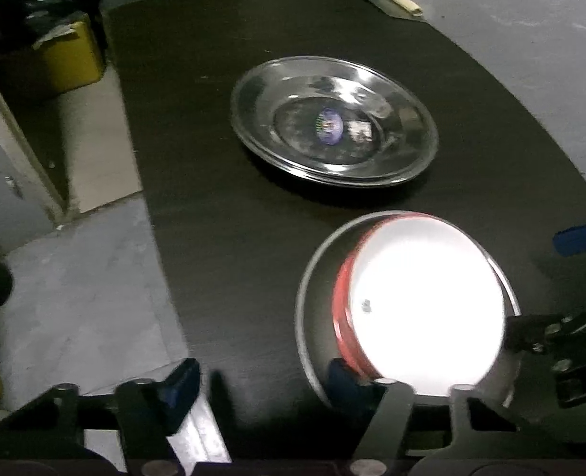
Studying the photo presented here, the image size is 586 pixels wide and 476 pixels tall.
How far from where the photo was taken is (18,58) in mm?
1090

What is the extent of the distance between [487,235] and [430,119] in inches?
4.16

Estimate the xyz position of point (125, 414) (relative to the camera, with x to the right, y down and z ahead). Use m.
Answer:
(-0.040, 0.042, 0.071)

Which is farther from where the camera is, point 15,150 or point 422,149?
point 15,150

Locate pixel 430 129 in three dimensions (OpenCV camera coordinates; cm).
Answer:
(11.3, -9.0, 26.7)

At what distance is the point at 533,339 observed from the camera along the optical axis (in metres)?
0.134

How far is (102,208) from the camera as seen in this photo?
1.104 m

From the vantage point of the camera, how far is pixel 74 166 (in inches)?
46.31

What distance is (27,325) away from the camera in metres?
0.856

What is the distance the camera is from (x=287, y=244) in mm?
228

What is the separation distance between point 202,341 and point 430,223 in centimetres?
13.6

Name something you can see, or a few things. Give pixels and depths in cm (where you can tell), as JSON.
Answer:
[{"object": "grey floor", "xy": [85, 296], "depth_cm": 93.4}, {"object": "shallow metal pan", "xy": [308, 296]}, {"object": "red-rimmed white bowl", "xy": [422, 306], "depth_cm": 14.5}, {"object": "black desk", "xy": [213, 192], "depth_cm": 24.6}]

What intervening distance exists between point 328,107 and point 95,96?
1572 millimetres

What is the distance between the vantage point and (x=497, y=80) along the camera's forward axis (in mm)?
419

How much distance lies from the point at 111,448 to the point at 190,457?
0.723ft

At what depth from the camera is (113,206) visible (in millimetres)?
1110

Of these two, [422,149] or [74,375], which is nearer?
[422,149]
